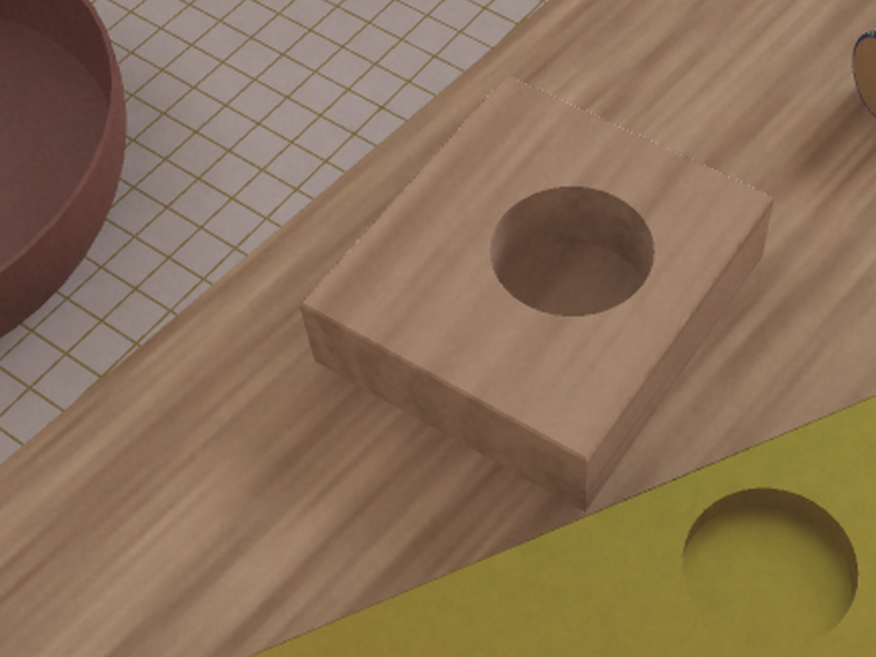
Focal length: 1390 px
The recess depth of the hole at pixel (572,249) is 0.017 meters.
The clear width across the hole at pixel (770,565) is 0.030 meters.
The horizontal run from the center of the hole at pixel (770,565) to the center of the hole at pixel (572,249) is 0.069 meters.
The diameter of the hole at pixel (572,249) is 0.031 meters.
